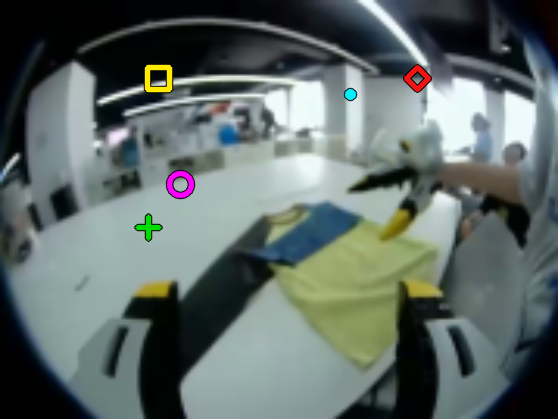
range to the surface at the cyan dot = 3.86 meters.
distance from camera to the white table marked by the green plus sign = 0.48 meters.
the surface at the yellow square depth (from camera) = 3.04 meters.
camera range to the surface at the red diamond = 3.08 meters.
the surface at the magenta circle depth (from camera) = 0.86 meters.
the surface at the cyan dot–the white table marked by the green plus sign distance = 4.85 meters.
